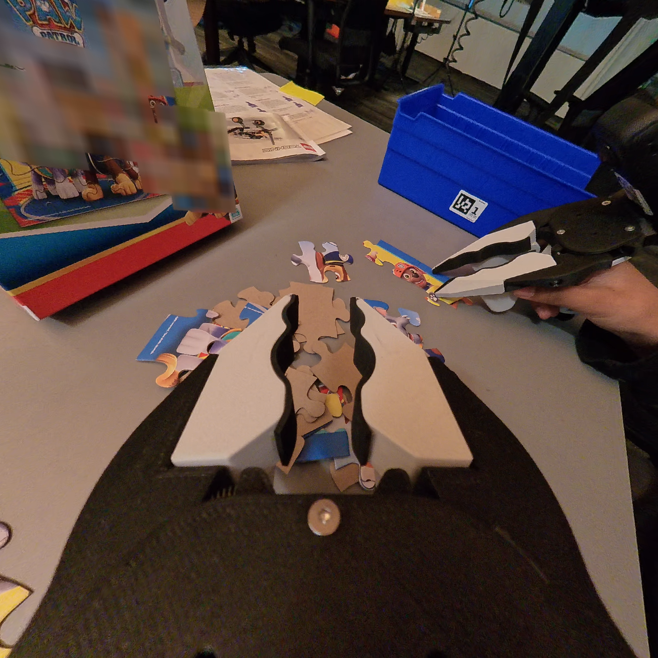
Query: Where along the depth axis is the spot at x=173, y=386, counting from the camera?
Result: 180 mm
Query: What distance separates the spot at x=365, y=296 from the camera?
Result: 277 mm
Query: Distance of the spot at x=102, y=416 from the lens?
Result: 165 mm
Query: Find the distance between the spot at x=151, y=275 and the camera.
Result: 230 mm
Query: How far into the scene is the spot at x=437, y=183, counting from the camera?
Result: 379 mm
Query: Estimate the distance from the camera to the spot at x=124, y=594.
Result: 41 mm
